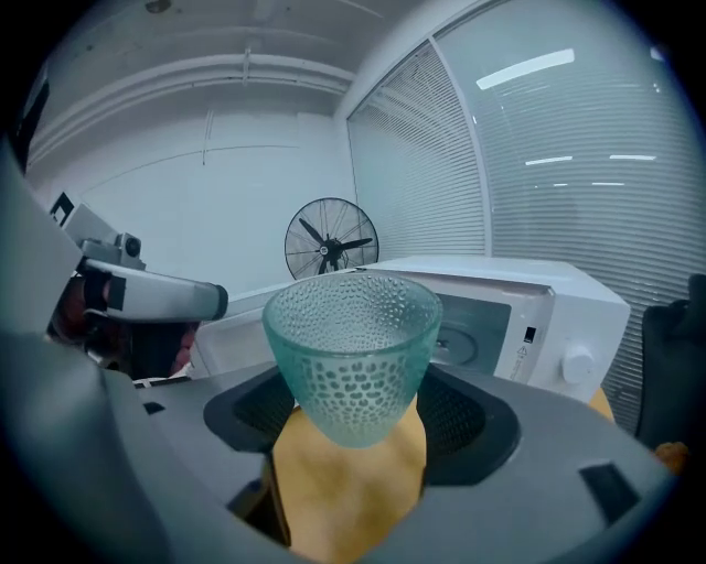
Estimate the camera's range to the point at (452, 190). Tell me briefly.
The distance from the camera to the point at (452, 190) is 0.724m.
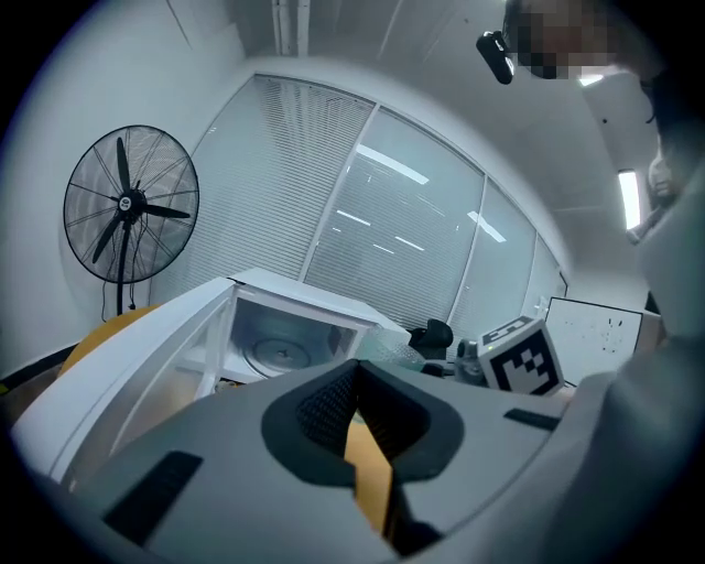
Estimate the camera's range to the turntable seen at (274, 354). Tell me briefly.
The distance from the camera to the turntable seen at (274, 354) is 0.438m.
